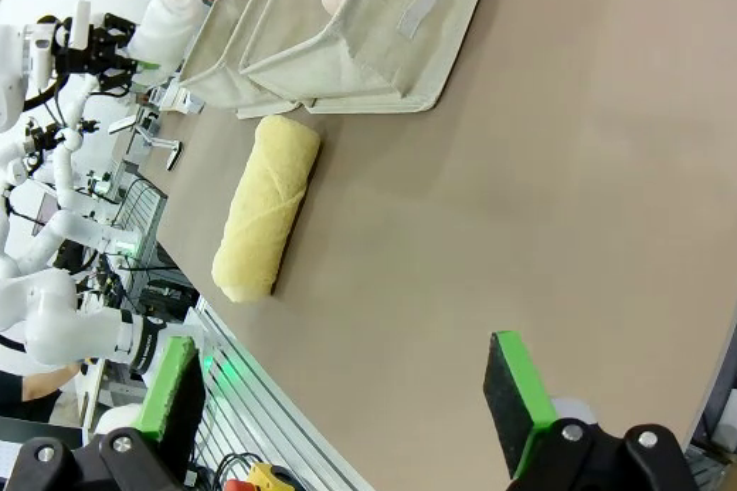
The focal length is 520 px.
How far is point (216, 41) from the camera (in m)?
0.911
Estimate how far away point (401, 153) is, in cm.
49.7
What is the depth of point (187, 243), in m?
0.954
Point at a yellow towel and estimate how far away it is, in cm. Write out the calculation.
Pixel: (271, 190)
Endpoints: (233, 301), (293, 121)
Size in pixels = √((293 - 233)² + (301 - 121)²) = 190 px
Physical size ≈ 22.3 cm
Distance = focal length · physical size / size in pixels = 520 · 22.3 / 190 = 61.0 cm
